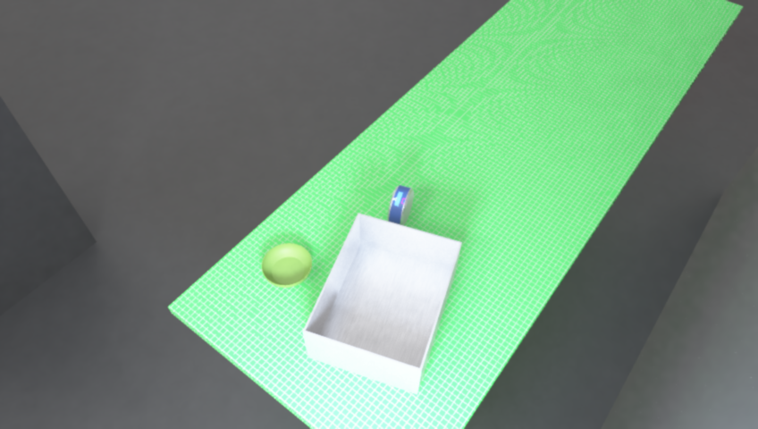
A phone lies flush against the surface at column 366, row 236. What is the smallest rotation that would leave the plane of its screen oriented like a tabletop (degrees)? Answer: 90
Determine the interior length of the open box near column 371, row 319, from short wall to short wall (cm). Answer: 26.5
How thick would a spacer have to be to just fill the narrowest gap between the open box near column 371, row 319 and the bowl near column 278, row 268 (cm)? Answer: 6.2
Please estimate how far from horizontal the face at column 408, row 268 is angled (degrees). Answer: 0
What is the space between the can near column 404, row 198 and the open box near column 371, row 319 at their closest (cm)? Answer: 5.2
